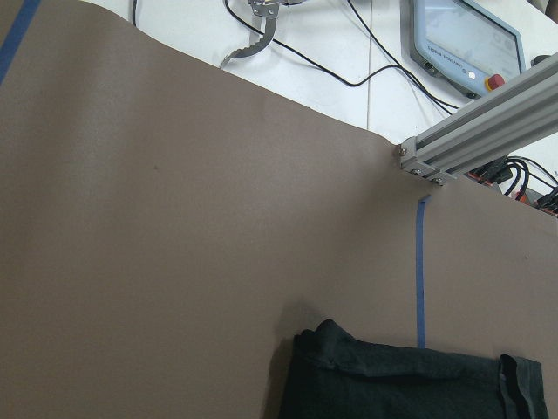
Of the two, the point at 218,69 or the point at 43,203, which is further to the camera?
the point at 218,69

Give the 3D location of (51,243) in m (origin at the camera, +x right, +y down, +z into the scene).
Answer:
(-0.152, 0.021, 0.269)

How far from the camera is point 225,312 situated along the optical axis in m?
0.311

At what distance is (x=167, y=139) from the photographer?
13.04 inches

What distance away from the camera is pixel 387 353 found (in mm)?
366

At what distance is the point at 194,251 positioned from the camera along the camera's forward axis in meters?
0.314

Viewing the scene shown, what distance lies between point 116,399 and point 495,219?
1.526ft

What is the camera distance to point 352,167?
419 millimetres

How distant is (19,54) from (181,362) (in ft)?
0.829

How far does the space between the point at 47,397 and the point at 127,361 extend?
1.92 inches

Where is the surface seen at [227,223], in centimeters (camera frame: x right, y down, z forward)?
(-4.2, 1.0, 33.4)

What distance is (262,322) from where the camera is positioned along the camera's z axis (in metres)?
0.324

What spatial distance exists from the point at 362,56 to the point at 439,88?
17.0cm

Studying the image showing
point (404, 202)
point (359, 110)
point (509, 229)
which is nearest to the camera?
point (404, 202)

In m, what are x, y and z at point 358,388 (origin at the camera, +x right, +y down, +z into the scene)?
(0.067, 0.149, 0.343)

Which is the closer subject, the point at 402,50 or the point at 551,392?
the point at 551,392

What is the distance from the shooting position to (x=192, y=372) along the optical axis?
0.941 feet

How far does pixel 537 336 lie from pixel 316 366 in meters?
0.320

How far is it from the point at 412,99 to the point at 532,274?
327 mm

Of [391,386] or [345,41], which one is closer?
[391,386]

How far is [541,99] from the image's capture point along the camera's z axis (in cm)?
32.3

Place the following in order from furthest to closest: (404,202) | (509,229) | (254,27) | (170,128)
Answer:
1. (254,27)
2. (509,229)
3. (404,202)
4. (170,128)

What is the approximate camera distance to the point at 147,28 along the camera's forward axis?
18.85 inches
